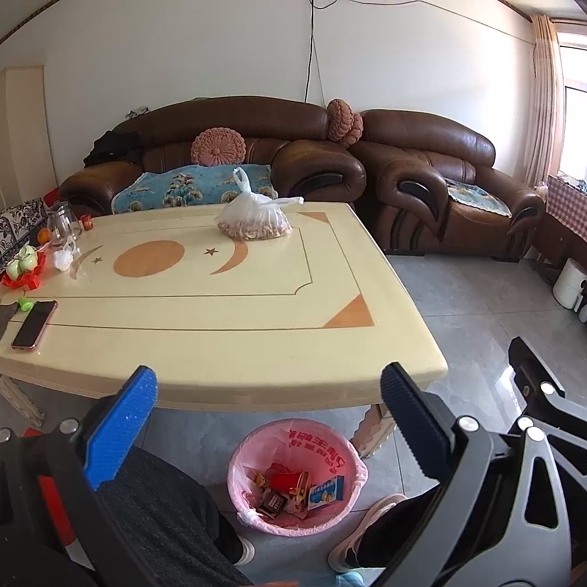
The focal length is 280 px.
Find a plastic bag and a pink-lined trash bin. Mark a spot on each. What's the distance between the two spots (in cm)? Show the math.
Plastic bag: at (254, 216), depth ≈ 74.6 cm
Pink-lined trash bin: at (297, 443), depth ≈ 57.4 cm
Offset across the image ≈ 56.6 cm
Depth offset = 74.6 - 57.4 = 17.2 cm
Straight-line distance = √(offset across the image² + depth offset²) = √(56.6² + 17.2²) = 59.2 cm
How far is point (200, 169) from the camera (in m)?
1.541
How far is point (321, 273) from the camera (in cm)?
63.2
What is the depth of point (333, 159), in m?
1.262
